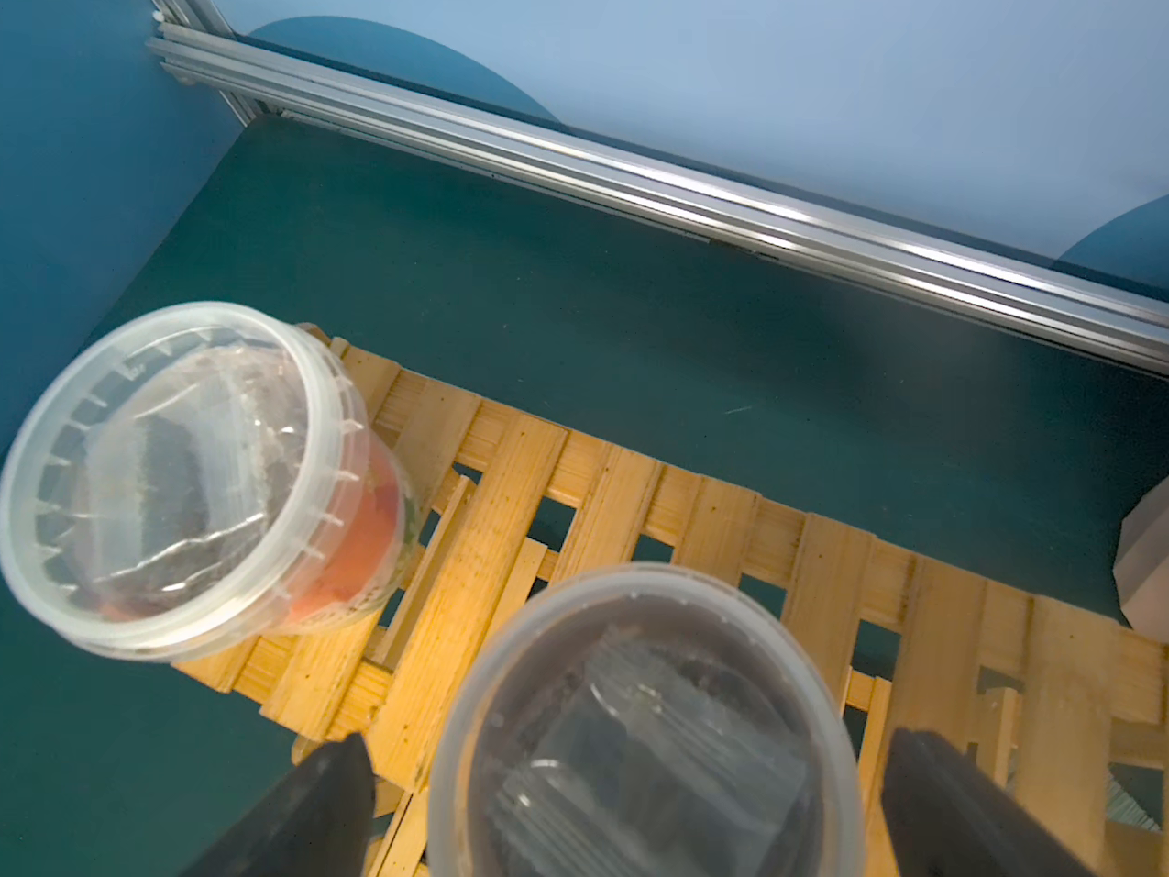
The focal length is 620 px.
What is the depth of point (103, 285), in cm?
58.5
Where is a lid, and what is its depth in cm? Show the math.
Location: (181, 468)
Edge pixels: (67, 368), (284, 586)
Apparent size = √((284 - 67)² + (586 - 368)²) = 308 px
Actual size ≈ 6.4 cm
Distance from the camera = focal length · actual size / apparent size = 620 · 6.4 / 308 = 12.9 cm
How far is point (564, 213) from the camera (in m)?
0.573
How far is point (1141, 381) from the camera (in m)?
0.477
